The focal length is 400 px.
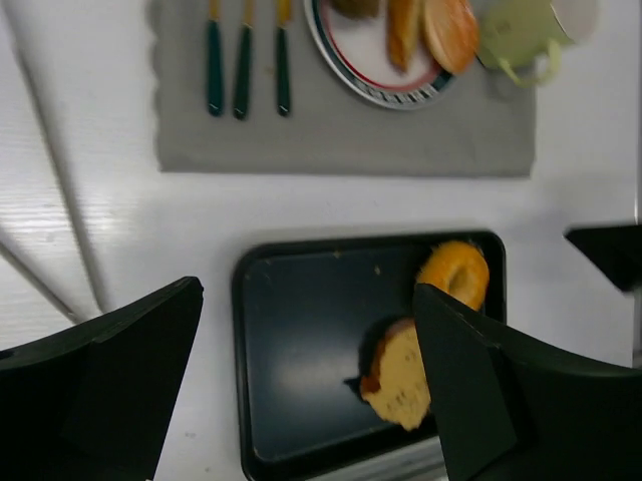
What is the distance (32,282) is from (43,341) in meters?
0.272

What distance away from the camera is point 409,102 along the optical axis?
0.413 meters

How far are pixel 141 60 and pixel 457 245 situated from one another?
14.32 inches

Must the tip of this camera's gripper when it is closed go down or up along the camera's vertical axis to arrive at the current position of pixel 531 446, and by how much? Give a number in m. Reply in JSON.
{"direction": "down", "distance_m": 0.018}

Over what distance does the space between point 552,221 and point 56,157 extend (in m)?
0.589

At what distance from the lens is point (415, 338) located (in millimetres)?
434

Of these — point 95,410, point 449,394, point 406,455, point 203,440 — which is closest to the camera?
point 95,410

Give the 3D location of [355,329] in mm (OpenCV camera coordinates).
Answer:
(38, 92, 429)

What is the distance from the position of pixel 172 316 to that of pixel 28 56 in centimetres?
29.8

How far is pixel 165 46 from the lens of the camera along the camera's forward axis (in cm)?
33.0

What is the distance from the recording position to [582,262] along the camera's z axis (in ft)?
1.924

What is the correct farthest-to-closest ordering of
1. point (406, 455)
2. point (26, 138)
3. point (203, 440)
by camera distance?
point (406, 455), point (203, 440), point (26, 138)

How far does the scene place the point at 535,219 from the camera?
540mm

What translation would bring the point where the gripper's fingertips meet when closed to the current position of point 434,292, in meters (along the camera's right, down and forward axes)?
(0.043, -0.001, -0.021)

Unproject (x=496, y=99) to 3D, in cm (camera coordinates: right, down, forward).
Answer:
(21.8, -18.0, 48.6)

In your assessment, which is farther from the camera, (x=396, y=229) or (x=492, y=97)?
(x=492, y=97)

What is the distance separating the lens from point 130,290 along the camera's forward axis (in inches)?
13.20

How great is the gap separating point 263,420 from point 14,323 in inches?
9.09

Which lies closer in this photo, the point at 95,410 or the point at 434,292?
the point at 95,410

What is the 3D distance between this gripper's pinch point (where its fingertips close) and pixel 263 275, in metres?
0.239

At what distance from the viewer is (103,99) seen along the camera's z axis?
1.049ft

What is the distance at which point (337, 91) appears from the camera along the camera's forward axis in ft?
1.308

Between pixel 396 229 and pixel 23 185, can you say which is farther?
pixel 396 229

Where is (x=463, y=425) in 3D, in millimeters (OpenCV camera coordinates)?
(35, 45, 97)

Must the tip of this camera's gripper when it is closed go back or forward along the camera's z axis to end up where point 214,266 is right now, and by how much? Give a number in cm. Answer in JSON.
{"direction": "forward", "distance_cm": 21.4}

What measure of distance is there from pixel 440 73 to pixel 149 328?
430mm

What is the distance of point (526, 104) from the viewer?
50.4 centimetres
